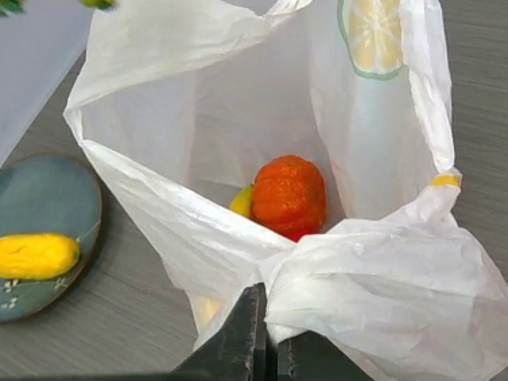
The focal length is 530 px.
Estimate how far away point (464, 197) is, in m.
0.479
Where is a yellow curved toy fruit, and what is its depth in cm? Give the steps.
Pixel: (28, 256)
Edges: (33, 234), (33, 279)
Apparent size = 279 − 234 = 45 px
True size ≈ 4.7 cm
Distance = focal length × true size ÷ apparent size = 530 × 4.7 ÷ 45 = 55.4 cm
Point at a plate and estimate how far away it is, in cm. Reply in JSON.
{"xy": [43, 194], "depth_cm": 62.4}
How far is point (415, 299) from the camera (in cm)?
11.9
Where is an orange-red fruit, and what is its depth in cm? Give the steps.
Pixel: (289, 201)
Edges: (256, 178), (327, 213)
Apparent size = √((327 − 256)² + (213 − 178)²) = 79 px
True size ≈ 7.0 cm
Distance = focal length × true size ÷ apparent size = 530 × 7.0 ÷ 79 = 47.0 cm
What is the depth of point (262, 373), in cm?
9.1
